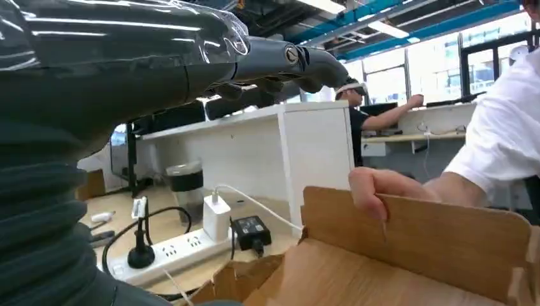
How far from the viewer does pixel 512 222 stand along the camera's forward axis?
16.1 cm

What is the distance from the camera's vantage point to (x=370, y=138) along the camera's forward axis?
6.996 ft

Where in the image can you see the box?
(407, 255)
